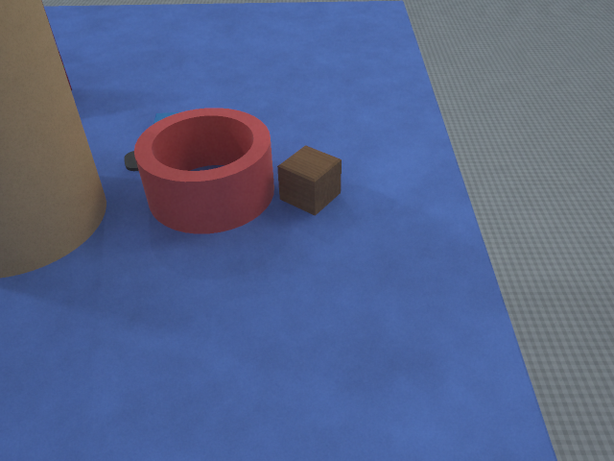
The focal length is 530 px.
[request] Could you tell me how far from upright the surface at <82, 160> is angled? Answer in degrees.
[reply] 1
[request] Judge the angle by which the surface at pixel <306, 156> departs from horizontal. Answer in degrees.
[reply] 0
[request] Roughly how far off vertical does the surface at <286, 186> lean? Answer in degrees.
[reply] 0
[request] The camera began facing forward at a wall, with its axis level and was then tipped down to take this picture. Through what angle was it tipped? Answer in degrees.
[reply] 42
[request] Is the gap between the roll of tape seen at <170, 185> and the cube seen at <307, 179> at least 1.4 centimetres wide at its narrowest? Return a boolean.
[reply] false
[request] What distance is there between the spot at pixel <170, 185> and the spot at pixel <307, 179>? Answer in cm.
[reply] 9.7
